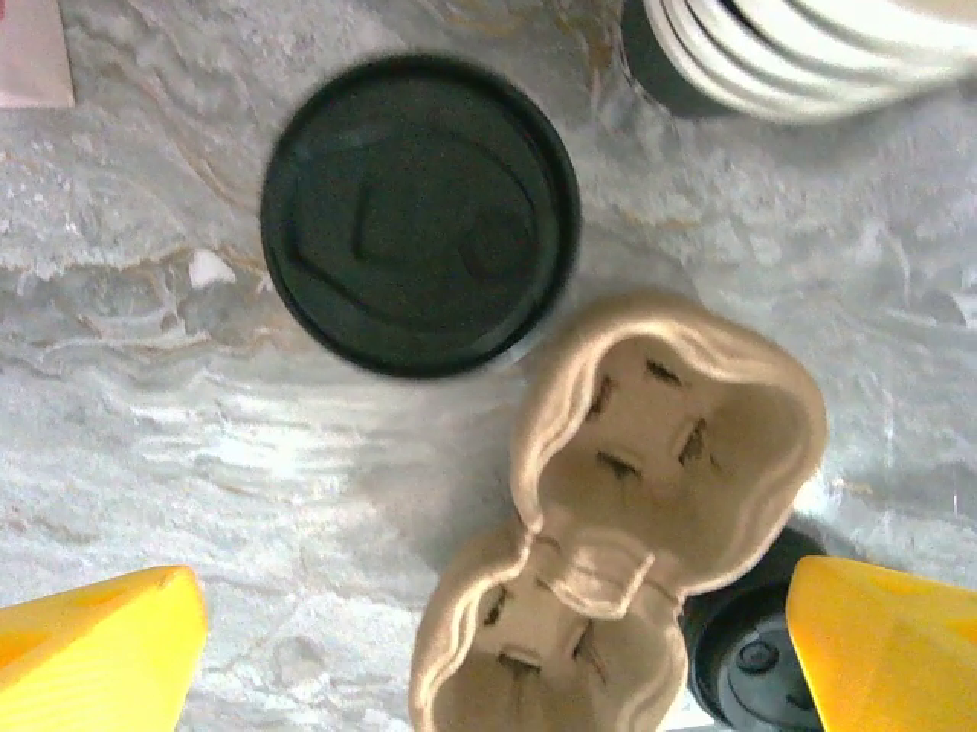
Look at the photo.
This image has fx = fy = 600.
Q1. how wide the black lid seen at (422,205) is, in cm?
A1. Around 8.1 cm

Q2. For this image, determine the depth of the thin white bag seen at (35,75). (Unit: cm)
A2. Around 25.7 cm

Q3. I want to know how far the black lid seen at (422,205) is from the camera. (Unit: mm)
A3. Around 150 mm

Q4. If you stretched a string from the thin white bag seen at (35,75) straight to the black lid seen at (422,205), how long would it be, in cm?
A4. Around 22.7 cm

